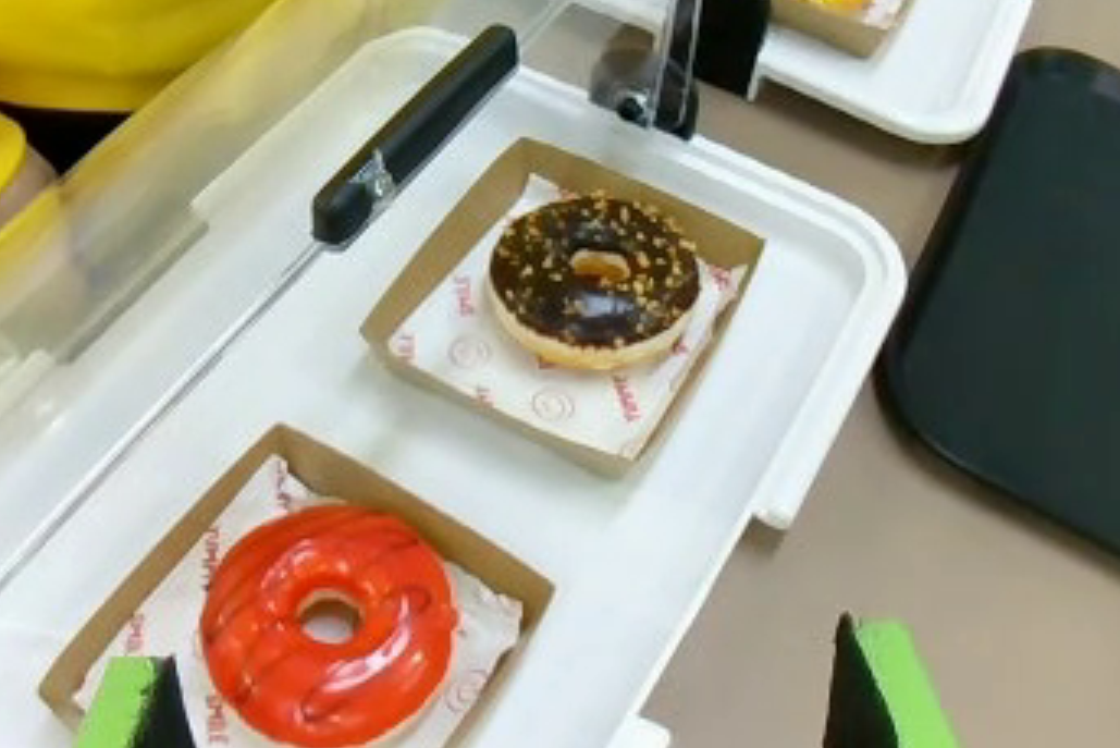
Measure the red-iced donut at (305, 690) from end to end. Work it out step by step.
Actual span ≈ 8.9 cm
Endpoints: (205, 658), (449, 597)
Span in the image = √((449 - 205)² + (658 - 597)²) = 252 px
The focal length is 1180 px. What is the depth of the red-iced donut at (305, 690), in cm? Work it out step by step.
Depth = focal length × actual span / span in the image = 1180 × 8.9 / 252 = 41.7 cm
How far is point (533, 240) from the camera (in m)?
0.53
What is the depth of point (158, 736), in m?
0.12
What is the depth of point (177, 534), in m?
0.43
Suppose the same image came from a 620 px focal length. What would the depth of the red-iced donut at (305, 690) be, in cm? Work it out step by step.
Depth = focal length × actual span / span in the image = 620 × 8.9 / 252 = 21.9 cm
